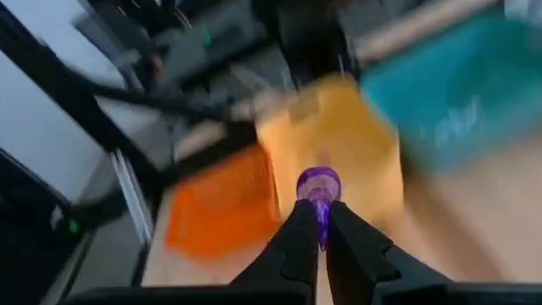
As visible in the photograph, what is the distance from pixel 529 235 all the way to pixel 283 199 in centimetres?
23.7

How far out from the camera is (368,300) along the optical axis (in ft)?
0.199

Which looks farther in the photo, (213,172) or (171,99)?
(171,99)

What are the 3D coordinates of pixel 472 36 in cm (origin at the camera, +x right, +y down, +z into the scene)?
(25.3, -14.6, 40.5)

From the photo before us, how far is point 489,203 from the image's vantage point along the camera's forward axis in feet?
0.998

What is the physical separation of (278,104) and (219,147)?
0.478 ft

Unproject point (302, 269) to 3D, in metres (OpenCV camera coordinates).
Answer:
(0.006, 0.022, 0.062)

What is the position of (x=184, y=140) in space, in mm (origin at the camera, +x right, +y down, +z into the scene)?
(-189, -27, 757)

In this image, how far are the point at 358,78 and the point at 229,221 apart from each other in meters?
0.321

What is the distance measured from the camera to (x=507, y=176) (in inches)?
12.38

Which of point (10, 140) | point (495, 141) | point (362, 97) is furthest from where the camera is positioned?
point (10, 140)

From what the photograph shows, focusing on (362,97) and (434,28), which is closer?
(362,97)

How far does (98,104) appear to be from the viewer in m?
0.522

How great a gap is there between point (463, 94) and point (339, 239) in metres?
0.428

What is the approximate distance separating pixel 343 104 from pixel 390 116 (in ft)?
0.213

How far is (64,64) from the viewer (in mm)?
496

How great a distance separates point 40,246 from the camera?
25.94 inches

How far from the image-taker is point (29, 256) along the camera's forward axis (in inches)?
25.58

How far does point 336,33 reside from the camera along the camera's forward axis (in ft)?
1.654

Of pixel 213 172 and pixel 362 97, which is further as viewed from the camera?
pixel 213 172

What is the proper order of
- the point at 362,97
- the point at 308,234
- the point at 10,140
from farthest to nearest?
the point at 10,140 → the point at 362,97 → the point at 308,234

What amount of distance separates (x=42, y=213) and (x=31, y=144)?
2.384m

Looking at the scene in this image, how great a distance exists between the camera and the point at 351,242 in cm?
7.4
